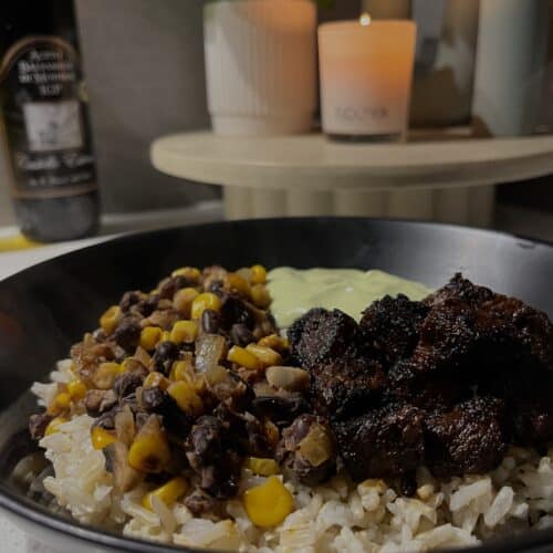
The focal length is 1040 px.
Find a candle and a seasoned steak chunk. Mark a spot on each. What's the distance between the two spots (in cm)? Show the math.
Candle: at (366, 76), depth ≈ 70.5 cm
Seasoned steak chunk: at (382, 441), depth ≈ 40.0 cm
Gap across the image ≈ 20.1 cm
Depth gap = 70.5 - 40.0 = 30.5 cm
Straight-line distance = sqrt(gap across the image^2 + depth gap^2) = sqrt(20.1^2 + 30.5^2) = 36.5 cm
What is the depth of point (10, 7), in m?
0.67
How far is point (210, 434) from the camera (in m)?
0.40
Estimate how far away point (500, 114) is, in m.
0.73
